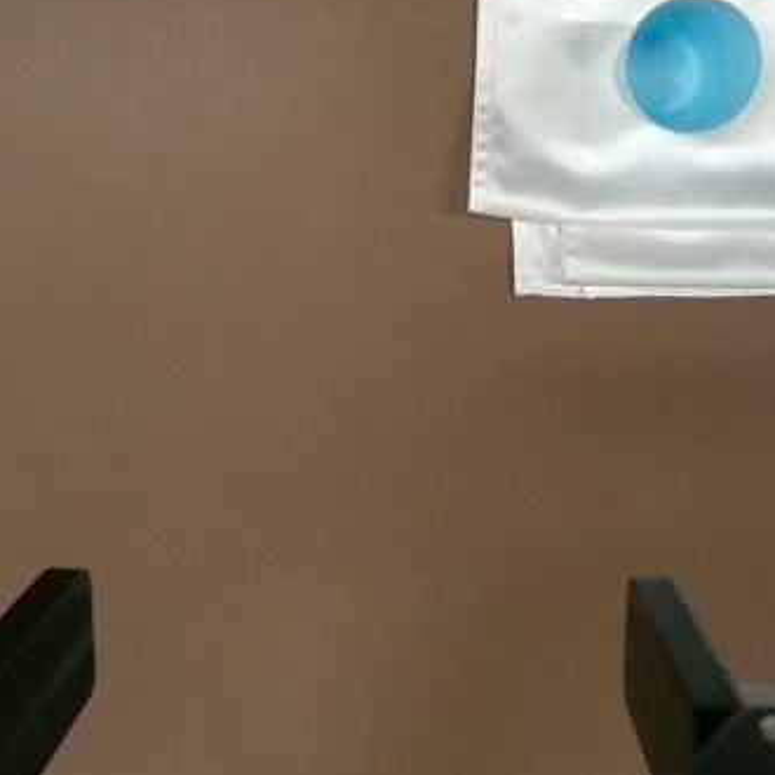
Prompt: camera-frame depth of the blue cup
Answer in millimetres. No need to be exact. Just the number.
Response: 526

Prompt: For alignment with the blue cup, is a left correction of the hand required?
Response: No

